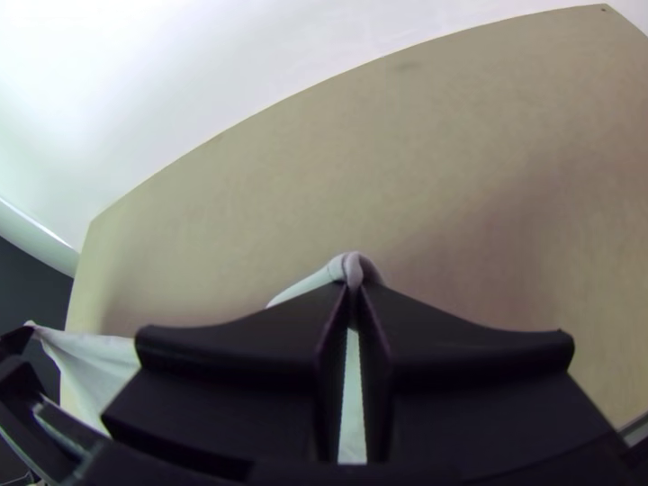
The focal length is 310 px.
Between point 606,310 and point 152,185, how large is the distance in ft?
2.125

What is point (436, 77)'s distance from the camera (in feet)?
0.873

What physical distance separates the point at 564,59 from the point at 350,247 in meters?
0.281

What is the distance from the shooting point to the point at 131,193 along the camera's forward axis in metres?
0.572

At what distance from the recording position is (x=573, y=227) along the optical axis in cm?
15.5

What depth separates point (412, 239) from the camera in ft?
0.715

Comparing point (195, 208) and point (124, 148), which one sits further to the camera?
point (124, 148)

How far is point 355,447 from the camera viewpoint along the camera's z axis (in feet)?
0.550

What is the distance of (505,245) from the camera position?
18.0 centimetres

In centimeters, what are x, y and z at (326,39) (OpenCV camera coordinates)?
(-0.2, -25.9, 33.4)

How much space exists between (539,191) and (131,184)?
0.715 m

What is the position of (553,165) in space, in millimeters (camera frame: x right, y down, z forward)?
(168, -53, 176)

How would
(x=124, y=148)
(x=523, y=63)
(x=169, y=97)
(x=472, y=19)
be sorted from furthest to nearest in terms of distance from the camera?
(x=124, y=148), (x=169, y=97), (x=472, y=19), (x=523, y=63)

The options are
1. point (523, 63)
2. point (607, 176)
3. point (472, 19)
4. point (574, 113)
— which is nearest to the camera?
point (607, 176)

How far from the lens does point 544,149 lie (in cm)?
18.3

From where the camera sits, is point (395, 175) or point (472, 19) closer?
point (395, 175)

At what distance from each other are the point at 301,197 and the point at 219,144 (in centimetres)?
22.0

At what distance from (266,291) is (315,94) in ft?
0.806

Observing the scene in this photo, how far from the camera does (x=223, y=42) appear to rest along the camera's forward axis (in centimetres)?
33.3

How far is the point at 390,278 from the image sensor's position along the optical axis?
216mm

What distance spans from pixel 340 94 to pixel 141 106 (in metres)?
0.341

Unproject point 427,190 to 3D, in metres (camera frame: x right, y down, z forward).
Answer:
(0.079, -0.040, 0.227)
